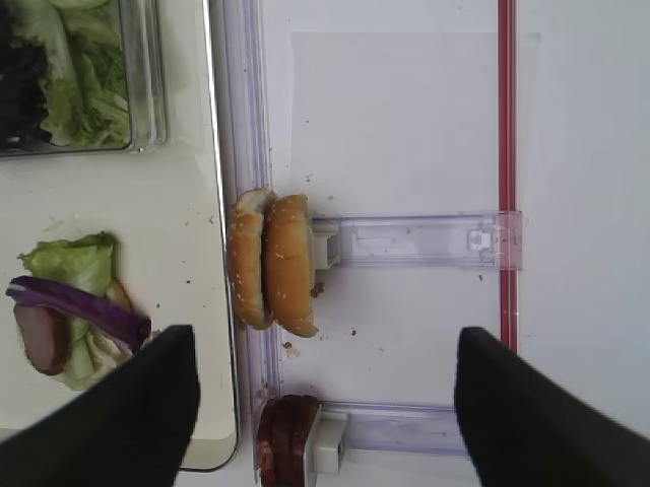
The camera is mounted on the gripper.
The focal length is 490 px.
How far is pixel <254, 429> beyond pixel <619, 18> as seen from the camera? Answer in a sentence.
The depth gap between pixel <619, 18> and the farther pixel <254, 429> is 7.6 cm.

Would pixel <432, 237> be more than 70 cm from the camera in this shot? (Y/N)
N.

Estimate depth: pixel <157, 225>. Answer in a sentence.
The distance from the camera to pixel <157, 225> is 36.2 cm.

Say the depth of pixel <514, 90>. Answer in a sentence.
The distance between the camera and pixel <514, 90> comes out to 30.9 cm.

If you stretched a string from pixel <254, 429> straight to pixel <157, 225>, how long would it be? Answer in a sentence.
The distance from pixel <254, 429> to pixel <157, 225> is 16.7 cm.

